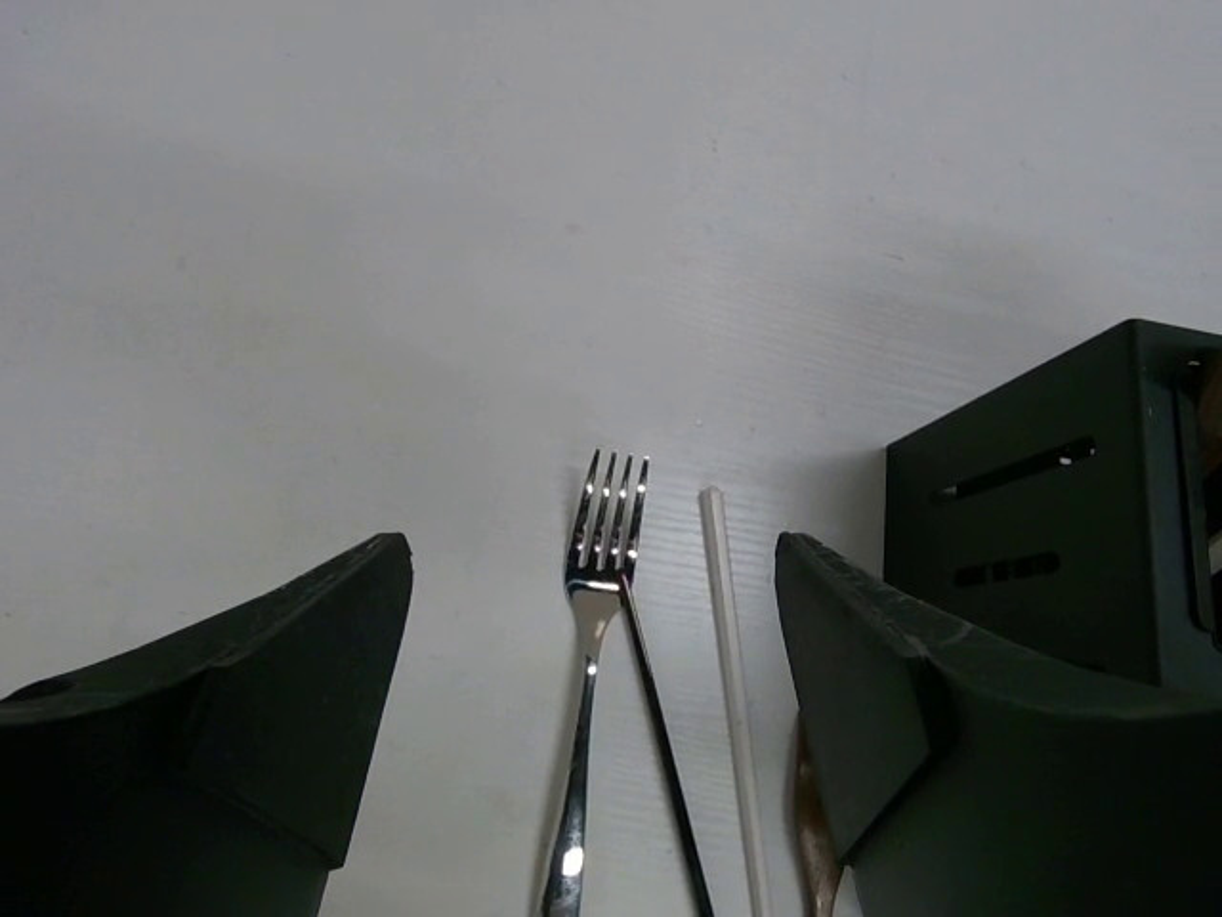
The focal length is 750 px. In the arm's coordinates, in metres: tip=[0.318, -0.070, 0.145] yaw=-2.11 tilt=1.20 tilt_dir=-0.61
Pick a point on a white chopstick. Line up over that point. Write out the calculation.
White chopstick: pixel (730, 690)
Where the gripper would land: (536, 619)
Gap right in the picture ≈ 0.073 m
Gap up in the picture ≈ -0.025 m
Picture right, in the arm's axes = (cos(yaw), sin(yaw)) = (cos(-2.11), sin(-2.11)) = (-0.513, -0.858)
Picture up, in the arm's axes = (-sin(yaw), cos(yaw)) = (0.858, -0.513)
Move = gap right × picture right + gap up × picture up = 0.073 × (-0.513, -0.858) + (-0.025) × (0.858, -0.513) = (-0.059, -0.050) m
New position = tip + move = (0.318, -0.070) + (-0.059, -0.050) = (0.259, -0.120) m
Length of the move = √((-0.059)² + (-0.050)²) = 0.077 m
Lined up before the move (within 0.02 m)? 0.077 ≥ 0.02, so no
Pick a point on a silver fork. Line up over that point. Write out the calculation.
Silver fork: pixel (592, 652)
Where the gripper would land: (536, 619)
Gap right in the picture ≈ 0.021 m
Gap up in the picture ≈ -0.011 m
Picture right, in the arm's axes = (cos(yaw), sin(yaw)) = (cos(-2.11), sin(-2.11)) = (-0.513, -0.858)
Picture up, in the arm's axes = (-sin(yaw), cos(yaw)) = (0.858, -0.513)
Move = gap right × picture right + gap up × picture up = 0.021 × (-0.513, -0.858) + (-0.011) × (0.858, -0.513) = (-0.020, -0.012) m
New position = tip + move = (0.318, -0.070) + (-0.020, -0.012) = (0.298, -0.082) m
Length of the move = √((-0.020)² + (-0.012)²) = 0.023 m
Lined up before the move (within 0.02 m)? 0.023 ≥ 0.02, so no
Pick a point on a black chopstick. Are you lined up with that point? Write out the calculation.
Black chopstick: pixel (669, 767)
Where the gripper would land: (536, 619)
Gap right in the picture ≈ 0.049 m
Gap up in the picture ≈ -0.052 m
Picture right, in the arm's axes = (cos(yaw), sin(yaw)) = (cos(-2.11), sin(-2.11)) = (-0.513, -0.858)
Picture up, in the arm's axes = (-sin(yaw), cos(yaw)) = (0.858, -0.513)
Move = gap right × picture right + gap up × picture up = 0.049 × (-0.513, -0.858) + (-0.052) × (0.858, -0.513) = (-0.070, -0.015) m
New position = tip + move = (0.318, -0.070) + (-0.070, -0.015) = (0.248, -0.085) m
Length of the move = √((-0.070)² + (-0.015)²) = 0.072 m
Lined up (within 0.02 m)? 0.072 ≥ 0.02, so no
